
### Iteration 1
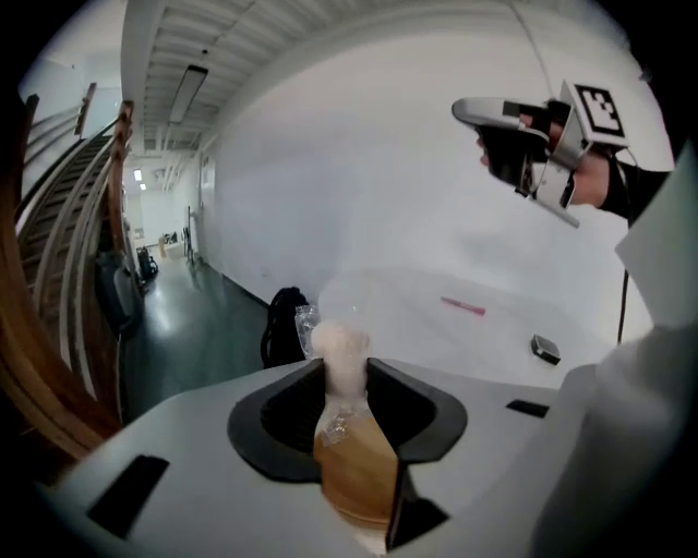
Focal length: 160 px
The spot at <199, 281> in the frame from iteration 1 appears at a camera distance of 2.05 m.
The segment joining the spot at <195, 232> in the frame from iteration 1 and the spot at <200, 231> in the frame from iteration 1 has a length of 0.40 m.

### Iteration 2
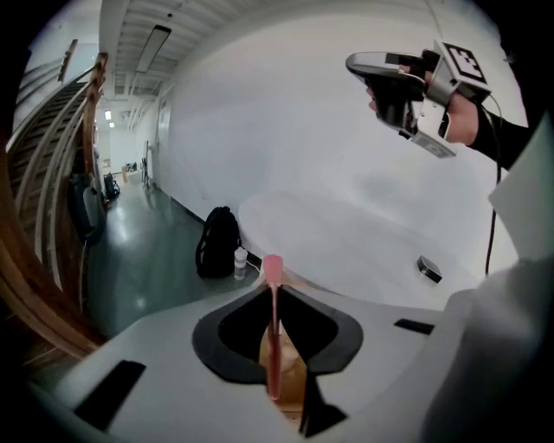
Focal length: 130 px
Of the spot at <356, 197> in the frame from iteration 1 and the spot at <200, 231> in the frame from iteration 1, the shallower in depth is the spot at <356, 197> in the frame from iteration 1.
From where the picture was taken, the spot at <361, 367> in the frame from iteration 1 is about 0.10 m away.
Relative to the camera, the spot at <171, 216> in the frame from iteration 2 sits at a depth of 1.66 m.
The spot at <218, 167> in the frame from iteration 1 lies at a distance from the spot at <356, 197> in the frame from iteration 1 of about 2.17 m.
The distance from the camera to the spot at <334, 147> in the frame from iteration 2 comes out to 0.58 m.
